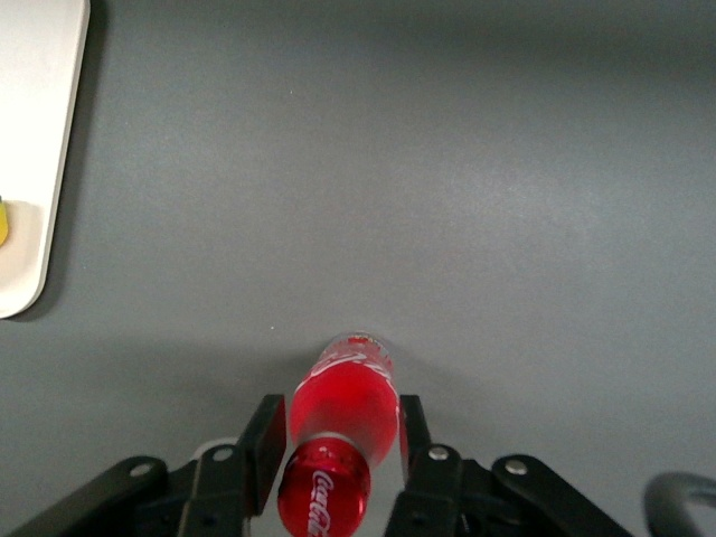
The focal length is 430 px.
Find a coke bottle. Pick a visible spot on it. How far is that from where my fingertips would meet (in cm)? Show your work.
Where the fingertips would meet: pixel (336, 417), depth ≈ 15.5 cm
Coke bottle: pixel (347, 403), depth ≈ 16.5 cm
Forward = object depth - fingertip depth = 16.5 - 15.5 = 1.0 cm
Right of the fingertips ≈ 0.4 cm
Down from the fingertips ≈ -0.2 cm
Total distance = √(forward² + right² + down²) = √(1.0² + 0.4² + (-0.2)²) = 1.1 cm
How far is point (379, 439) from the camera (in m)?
0.162
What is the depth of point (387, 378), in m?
0.199
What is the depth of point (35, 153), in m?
0.320
